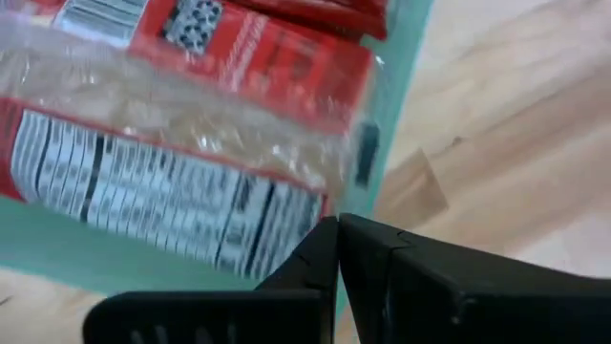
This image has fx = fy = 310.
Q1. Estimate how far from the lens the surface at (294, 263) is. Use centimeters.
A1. 6.9

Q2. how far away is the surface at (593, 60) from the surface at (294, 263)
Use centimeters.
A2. 28.4

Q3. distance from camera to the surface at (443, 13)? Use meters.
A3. 0.208

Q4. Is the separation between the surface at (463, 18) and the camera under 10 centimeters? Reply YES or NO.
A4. NO.

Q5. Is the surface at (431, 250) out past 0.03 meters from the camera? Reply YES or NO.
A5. YES.

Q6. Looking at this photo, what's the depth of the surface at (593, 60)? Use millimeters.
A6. 225

